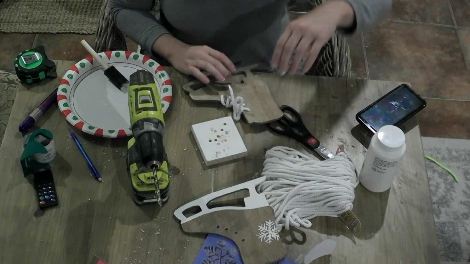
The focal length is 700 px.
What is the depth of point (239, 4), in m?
1.673
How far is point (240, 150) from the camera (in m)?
1.431
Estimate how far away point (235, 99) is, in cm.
149.2
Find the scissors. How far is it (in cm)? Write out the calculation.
Pixel: (298, 131)
Edges: (280, 117), (331, 157)
Size in pixels = √((331 - 280)² + (157 - 117)²) = 65 px
Physical size ≈ 13.4 cm
Depth = focal length · physical size / size in pixels = 700 · 13.4 / 65 = 144.3 cm
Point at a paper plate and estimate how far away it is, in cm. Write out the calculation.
Pixel: (104, 96)
Edges: (60, 110), (164, 71)
Size in pixels = √((164 - 60)² + (110 - 71)²) = 111 px
Physical size ≈ 23.7 cm
Depth = focal length · physical size / size in pixels = 700 · 23.7 / 111 = 149.5 cm
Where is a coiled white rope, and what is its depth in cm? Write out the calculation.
Pixel: (306, 186)
Edges: (259, 184), (355, 187)
Size in pixels = √((355 - 259)² + (187 - 184)²) = 96 px
Physical size ≈ 18.4 cm
Depth = focal length · physical size / size in pixels = 700 · 18.4 / 96 = 134.2 cm
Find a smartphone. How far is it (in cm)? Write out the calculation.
Pixel: (391, 108)
Edges: (358, 122), (420, 96)
Size in pixels = √((420 - 358)² + (122 - 96)²) = 67 px
Physical size ≈ 14.2 cm
Depth = focal length · physical size / size in pixels = 700 · 14.2 / 67 = 148.4 cm
